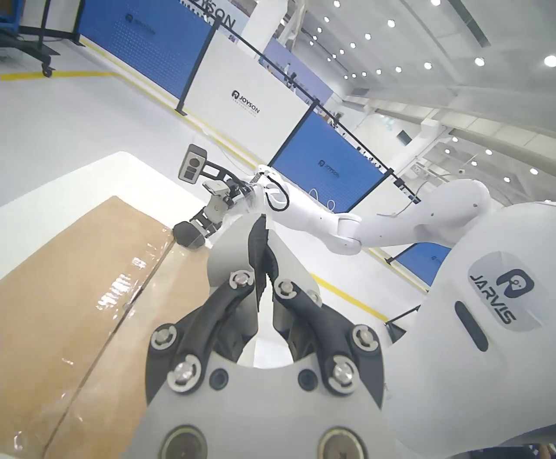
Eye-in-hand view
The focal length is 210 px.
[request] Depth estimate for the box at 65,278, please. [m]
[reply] 0.22 meters
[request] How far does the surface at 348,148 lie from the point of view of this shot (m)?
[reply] 2.81 meters
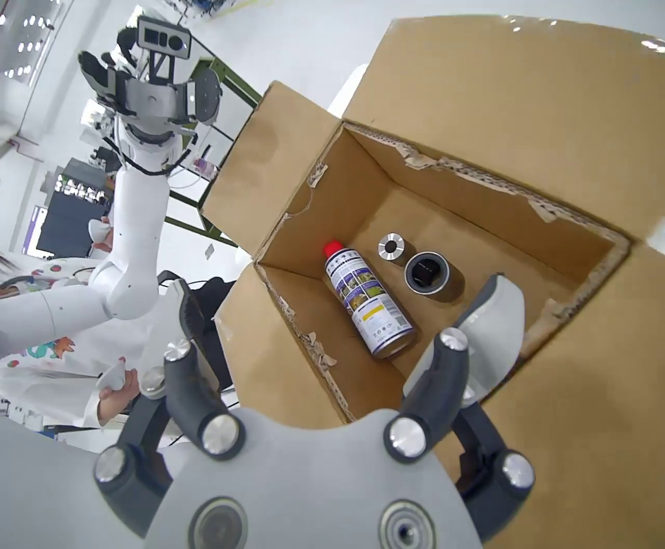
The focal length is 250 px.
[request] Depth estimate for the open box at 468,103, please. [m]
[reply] 0.20 meters
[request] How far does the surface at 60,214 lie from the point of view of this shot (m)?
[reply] 3.23 meters
